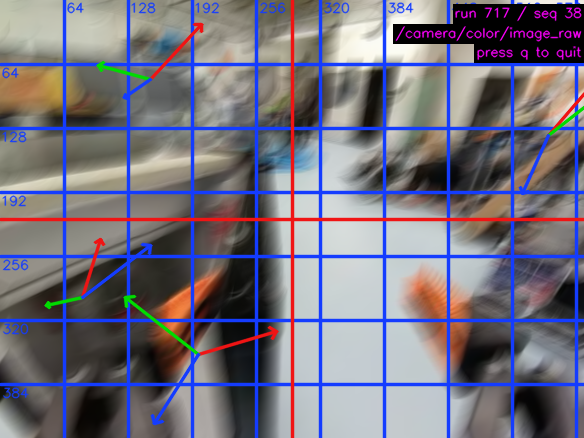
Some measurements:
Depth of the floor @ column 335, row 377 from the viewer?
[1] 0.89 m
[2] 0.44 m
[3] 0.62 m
1

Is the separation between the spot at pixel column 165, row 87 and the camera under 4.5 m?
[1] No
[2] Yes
2

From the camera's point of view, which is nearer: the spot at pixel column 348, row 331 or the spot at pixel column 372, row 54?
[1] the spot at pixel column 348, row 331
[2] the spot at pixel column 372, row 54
1

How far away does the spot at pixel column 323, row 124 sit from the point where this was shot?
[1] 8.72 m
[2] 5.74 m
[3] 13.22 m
1

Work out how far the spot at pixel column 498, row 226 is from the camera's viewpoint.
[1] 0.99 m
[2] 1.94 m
2

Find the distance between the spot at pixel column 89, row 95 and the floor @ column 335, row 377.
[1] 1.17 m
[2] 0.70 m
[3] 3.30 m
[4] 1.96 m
3

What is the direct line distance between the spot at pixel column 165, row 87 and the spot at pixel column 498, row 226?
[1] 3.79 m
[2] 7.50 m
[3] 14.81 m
1

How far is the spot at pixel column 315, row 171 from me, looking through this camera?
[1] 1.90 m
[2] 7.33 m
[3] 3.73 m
3

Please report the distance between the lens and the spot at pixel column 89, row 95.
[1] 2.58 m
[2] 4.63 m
1

